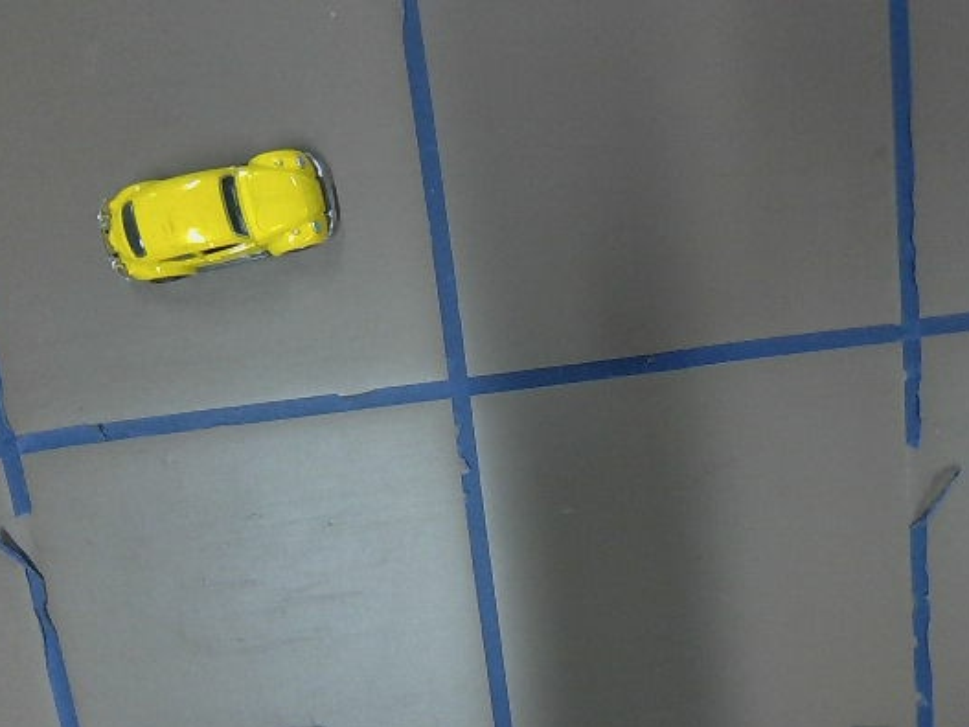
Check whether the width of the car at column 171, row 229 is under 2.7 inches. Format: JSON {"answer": true}
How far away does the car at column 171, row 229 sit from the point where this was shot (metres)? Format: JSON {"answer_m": 0.405}
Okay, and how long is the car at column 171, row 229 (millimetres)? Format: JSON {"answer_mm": 114}
